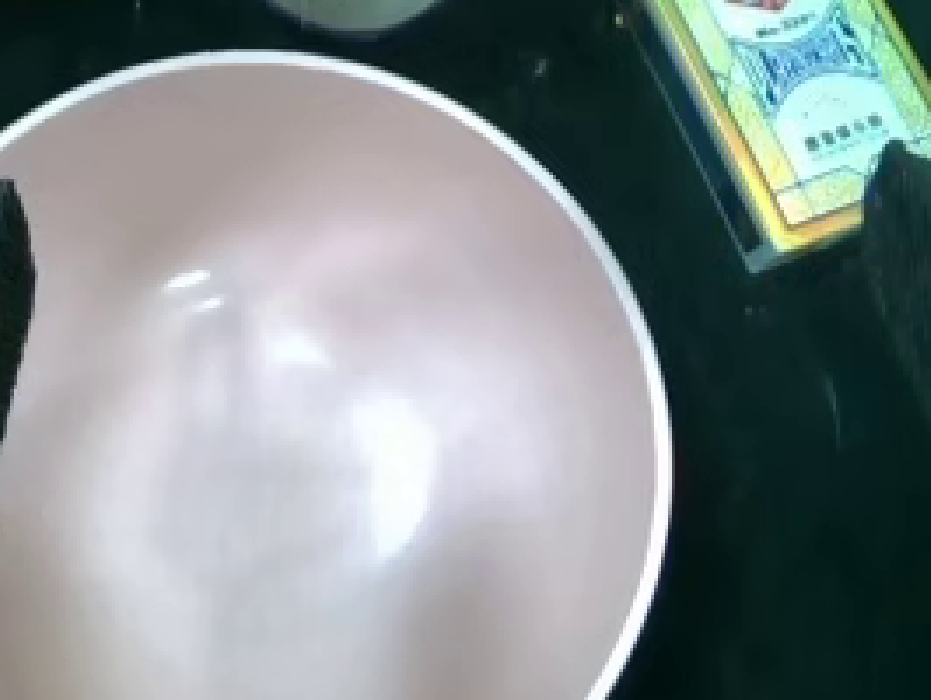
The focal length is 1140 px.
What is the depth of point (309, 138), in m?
0.24
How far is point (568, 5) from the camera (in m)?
0.31
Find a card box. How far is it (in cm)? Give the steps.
Pixel: (792, 61)
Opposite edges: (672, 113), (888, 5)
Apparent size = sqrt((888 - 672)**2 + (113 - 5)**2) = 241 px
True size ~ 6.6 cm
Depth = focal length * true size / apparent size = 1140 * 6.6 / 241 = 31.2 cm
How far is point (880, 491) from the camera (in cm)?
27.7
